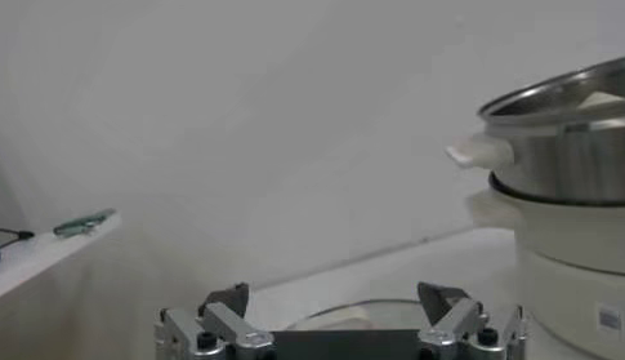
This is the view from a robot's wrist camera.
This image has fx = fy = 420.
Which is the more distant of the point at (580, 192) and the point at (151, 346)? The point at (151, 346).
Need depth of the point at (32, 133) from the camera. 72.3 centimetres.
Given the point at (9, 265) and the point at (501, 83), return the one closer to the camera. The point at (9, 265).
